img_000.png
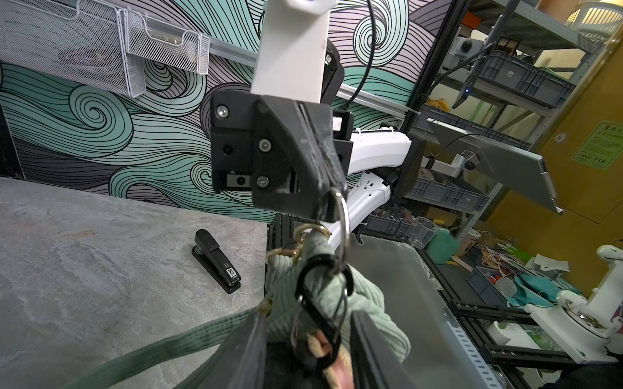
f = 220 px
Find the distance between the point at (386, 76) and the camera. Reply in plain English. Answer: 0.582m from the camera.
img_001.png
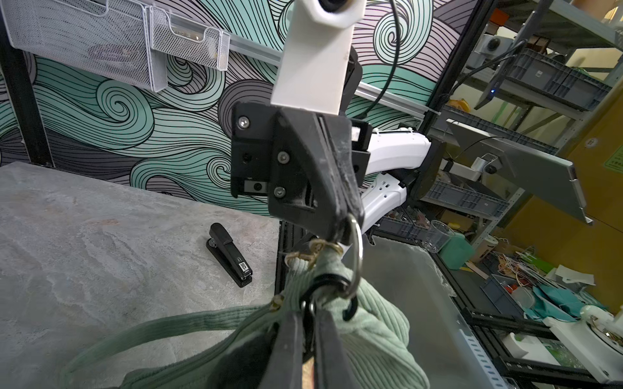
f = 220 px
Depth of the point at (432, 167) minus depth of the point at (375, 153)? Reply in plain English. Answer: The point at (432, 167) is farther by 0.088m.
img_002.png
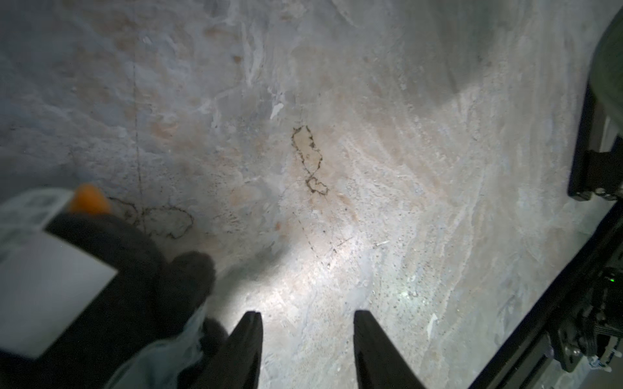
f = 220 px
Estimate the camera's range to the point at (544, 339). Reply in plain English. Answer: I'd estimate 0.243m.
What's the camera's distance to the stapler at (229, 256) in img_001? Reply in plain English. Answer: I'd say 0.483m.
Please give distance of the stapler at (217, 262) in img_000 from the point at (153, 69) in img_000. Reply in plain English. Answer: Straight line: 0.460m.
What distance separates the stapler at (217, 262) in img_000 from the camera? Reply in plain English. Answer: About 0.469m.
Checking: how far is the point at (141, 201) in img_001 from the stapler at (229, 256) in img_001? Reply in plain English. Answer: Straight line: 0.319m.
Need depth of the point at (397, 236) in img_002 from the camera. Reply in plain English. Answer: It's roughly 0.166m from the lens.
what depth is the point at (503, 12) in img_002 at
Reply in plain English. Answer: Around 0.194m.
